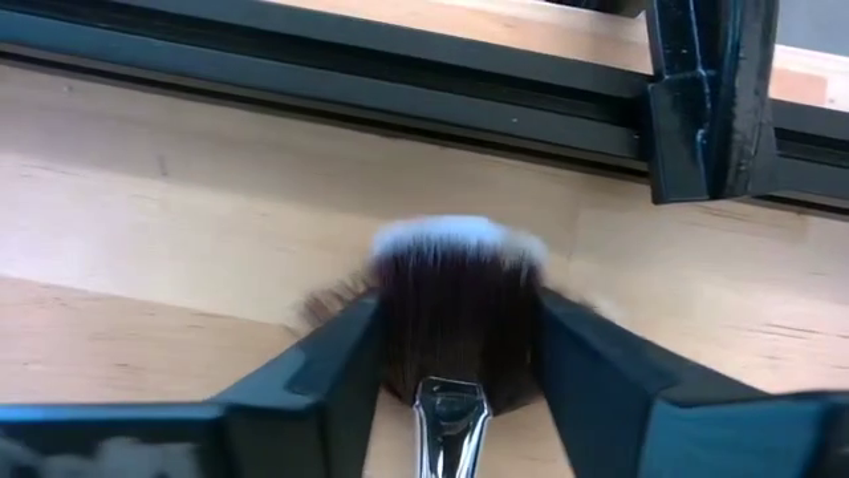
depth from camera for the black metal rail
~0.082 m.
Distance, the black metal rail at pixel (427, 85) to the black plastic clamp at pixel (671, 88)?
~0.042 m.
